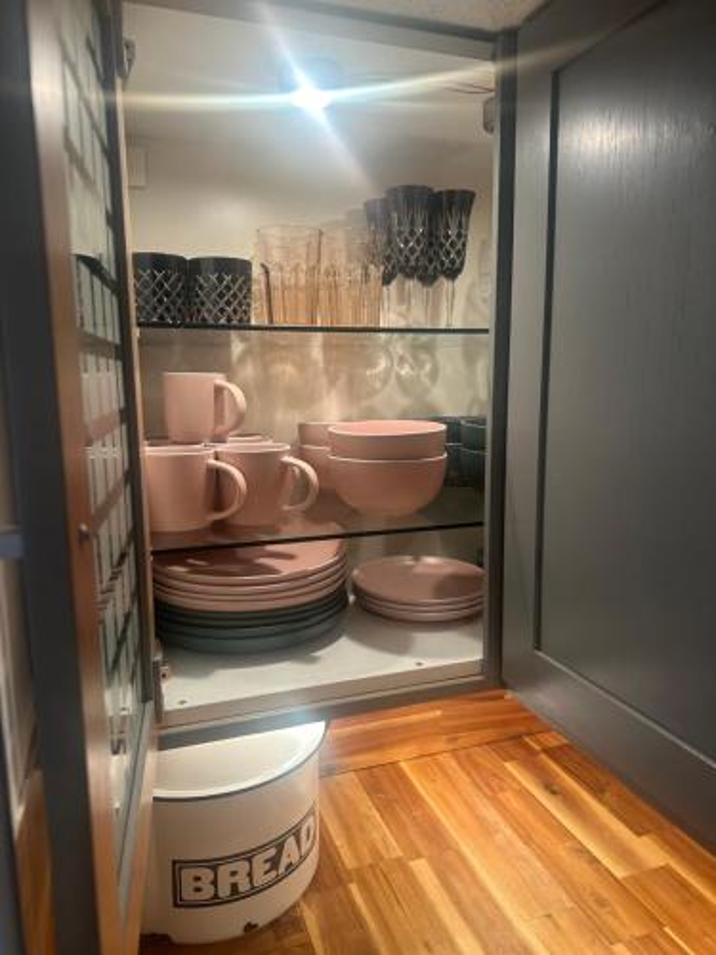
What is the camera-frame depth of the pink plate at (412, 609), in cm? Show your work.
Edge pixels: (361, 606), (483, 606)
Physical size parallel to the image plane ≈ 18.2 cm
Size in the image = 483 - 361 = 122 px
Focal length ≈ 650 px
Distance from the camera = focal length * physical size / size in the image = 650 * 18.2 / 122 = 97.0 cm
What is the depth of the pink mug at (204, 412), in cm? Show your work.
Edge pixels: (163, 407), (246, 407)
Physical size parallel to the image plane ≈ 11.6 cm
Size in the image = 246 - 163 = 83 px
Distance from the camera = focal length * physical size / size in the image = 650 * 11.6 / 83 = 90.8 cm
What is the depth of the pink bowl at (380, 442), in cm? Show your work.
Edge pixels: (328, 439), (446, 439)
Physical size parallel to the image plane ≈ 16.2 cm
Size in the image = 446 - 328 = 118 px
Distance from the camera = focal length * physical size / size in the image = 650 * 16.2 / 118 = 89.2 cm
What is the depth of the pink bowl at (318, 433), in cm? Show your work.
Edge pixels: (298, 423), (334, 423)
Physical size parallel to the image plane ≈ 6.1 cm
Size in the image = 334 - 298 = 36 px
Distance from the camera = focal length * physical size / size in the image = 650 * 6.1 / 36 = 110.1 cm
